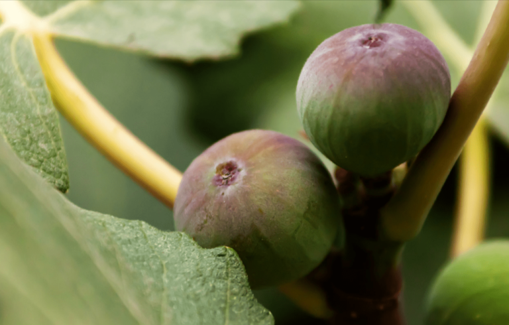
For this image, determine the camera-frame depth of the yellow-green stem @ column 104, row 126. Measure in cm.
Approximately 23.4 centimeters

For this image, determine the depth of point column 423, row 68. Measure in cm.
Approximately 17.2 centimeters

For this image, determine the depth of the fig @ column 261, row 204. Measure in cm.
Approximately 18.1 centimeters

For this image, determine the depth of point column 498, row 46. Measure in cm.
Approximately 17.7 centimeters

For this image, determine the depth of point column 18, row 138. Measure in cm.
Approximately 19.9 centimeters

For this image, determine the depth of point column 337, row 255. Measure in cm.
Approximately 22.2 centimeters

